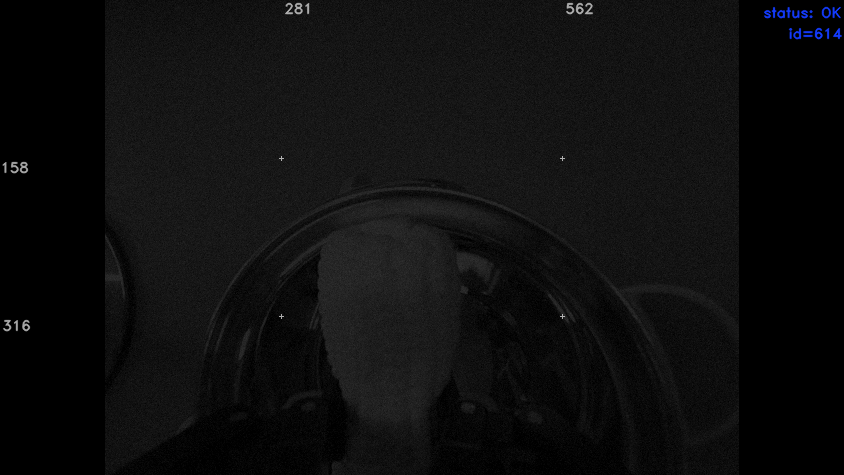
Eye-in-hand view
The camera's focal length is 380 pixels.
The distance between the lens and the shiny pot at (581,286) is 15.4 centimetres.
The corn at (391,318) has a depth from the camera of 11.5 centimetres.
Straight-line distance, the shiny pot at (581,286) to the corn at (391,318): 8.3 centimetres.
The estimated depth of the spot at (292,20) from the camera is 36.0 centimetres.
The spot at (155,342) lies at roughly 38.3 centimetres from the camera.
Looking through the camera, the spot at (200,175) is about 37.8 centimetres away.
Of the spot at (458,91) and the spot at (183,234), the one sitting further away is the spot at (183,234).
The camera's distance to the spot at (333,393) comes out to 12.9 centimetres.
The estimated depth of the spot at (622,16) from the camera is 28.9 centimetres.
